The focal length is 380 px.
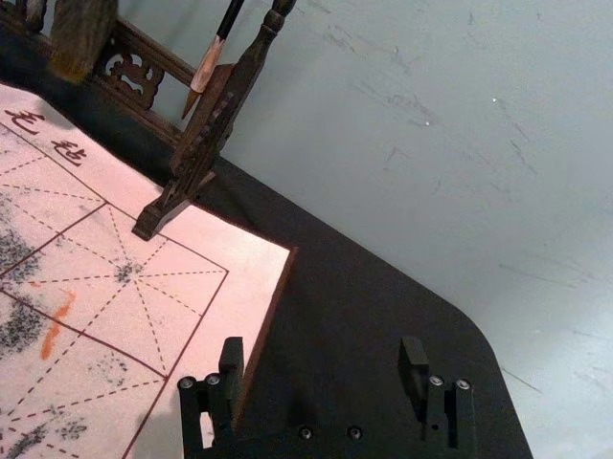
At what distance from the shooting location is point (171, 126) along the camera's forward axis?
280mm

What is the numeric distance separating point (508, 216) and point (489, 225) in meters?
0.020

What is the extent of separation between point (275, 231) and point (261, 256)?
0.163ft

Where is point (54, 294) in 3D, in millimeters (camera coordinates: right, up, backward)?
(-135, -35, -201)

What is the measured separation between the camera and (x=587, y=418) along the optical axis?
0.539 m

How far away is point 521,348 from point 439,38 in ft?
1.319

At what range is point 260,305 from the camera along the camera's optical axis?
0.908ft

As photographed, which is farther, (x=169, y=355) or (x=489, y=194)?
(x=489, y=194)

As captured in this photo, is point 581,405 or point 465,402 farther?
point 581,405

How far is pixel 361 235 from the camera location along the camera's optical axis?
44.2 cm

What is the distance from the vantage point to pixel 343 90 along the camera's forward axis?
1.208 ft

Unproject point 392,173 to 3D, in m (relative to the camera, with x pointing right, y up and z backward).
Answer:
(0.094, 0.060, -0.403)

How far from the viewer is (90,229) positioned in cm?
24.4

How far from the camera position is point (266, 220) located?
366mm

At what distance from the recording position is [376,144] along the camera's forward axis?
39.0 cm

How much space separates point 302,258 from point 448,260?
7.74 inches
